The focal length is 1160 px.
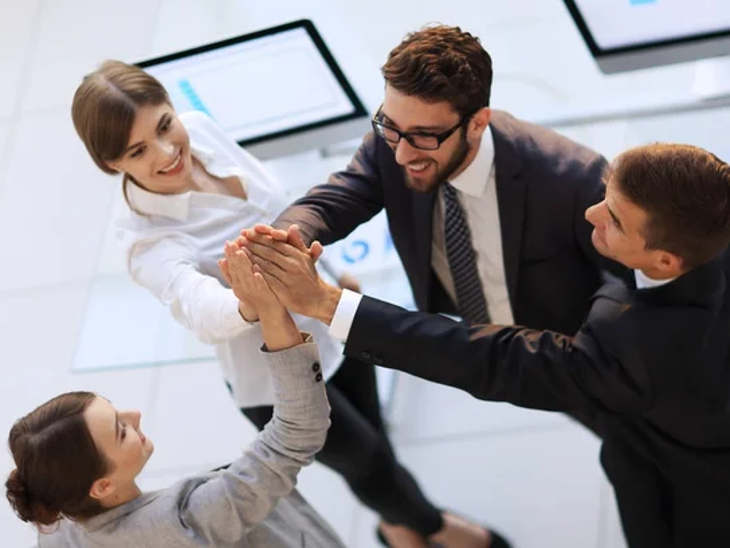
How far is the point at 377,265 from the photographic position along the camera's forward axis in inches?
141

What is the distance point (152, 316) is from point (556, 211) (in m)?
1.90

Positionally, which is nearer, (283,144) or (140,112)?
(140,112)

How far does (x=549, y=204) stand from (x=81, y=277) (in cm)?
230

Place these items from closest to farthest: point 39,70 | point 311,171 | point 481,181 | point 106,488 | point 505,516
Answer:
1. point 106,488
2. point 481,181
3. point 505,516
4. point 311,171
5. point 39,70

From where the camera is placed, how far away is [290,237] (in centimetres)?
212

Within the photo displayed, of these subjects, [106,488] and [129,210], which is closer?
[106,488]

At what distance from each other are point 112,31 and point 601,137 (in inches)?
90.9

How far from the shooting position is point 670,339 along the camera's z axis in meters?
1.92

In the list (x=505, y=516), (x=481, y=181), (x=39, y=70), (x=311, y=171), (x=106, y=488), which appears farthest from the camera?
(x=39, y=70)

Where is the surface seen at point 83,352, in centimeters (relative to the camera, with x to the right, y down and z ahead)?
(-93, 26, 388)

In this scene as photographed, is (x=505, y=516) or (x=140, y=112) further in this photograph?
(x=505, y=516)

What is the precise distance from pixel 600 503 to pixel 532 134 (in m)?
1.15

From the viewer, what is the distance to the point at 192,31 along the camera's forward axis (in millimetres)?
4817

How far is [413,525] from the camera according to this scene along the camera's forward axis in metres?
2.91

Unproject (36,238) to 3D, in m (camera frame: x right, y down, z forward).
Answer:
(-1.22, -0.13, 4.34)

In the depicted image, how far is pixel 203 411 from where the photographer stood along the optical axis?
3.62m

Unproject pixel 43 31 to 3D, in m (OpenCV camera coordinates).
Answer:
(-1.42, -1.07, 5.17)

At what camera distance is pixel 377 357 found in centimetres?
210

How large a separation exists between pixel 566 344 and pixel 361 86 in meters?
2.42

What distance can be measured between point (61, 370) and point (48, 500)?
2.08 m

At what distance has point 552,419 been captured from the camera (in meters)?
3.27

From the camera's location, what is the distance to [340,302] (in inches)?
82.5
